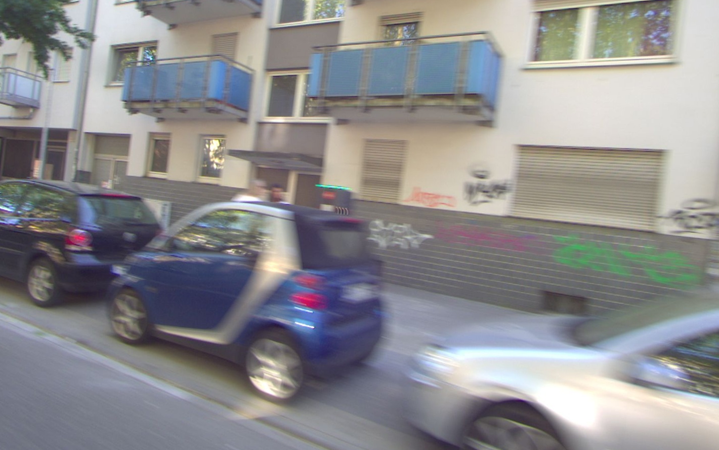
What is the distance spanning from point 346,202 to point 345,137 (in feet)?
16.3

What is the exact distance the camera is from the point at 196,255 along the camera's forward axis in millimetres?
4540

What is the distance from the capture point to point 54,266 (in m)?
5.66

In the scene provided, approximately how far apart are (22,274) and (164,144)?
11072mm

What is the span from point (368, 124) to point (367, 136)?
249 mm

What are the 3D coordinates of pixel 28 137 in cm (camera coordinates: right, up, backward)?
(-1462, 369, -2092)

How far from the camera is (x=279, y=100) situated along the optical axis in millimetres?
13786

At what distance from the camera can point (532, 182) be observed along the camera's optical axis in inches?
392

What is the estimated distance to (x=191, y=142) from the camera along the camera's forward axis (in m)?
14.2

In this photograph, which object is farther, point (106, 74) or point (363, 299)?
point (106, 74)

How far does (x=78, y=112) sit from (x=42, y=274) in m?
13.3

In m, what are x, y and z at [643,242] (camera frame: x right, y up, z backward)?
(4.84, -0.28, -8.95)

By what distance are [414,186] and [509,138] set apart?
2.15 meters

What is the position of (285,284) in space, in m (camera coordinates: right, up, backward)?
(-0.60, -0.46, -4.00)

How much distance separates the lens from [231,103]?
12481 mm

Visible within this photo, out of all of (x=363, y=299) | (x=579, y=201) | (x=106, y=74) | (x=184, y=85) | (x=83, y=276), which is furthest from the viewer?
(x=106, y=74)

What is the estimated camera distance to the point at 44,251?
562cm

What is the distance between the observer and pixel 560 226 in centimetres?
958

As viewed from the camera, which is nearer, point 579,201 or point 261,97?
point 579,201

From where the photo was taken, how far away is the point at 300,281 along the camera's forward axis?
397 cm

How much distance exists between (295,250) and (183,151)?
11554mm

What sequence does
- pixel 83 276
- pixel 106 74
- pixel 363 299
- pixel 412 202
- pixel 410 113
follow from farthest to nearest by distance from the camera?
pixel 106 74
pixel 412 202
pixel 410 113
pixel 83 276
pixel 363 299

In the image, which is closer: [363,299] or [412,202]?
[363,299]
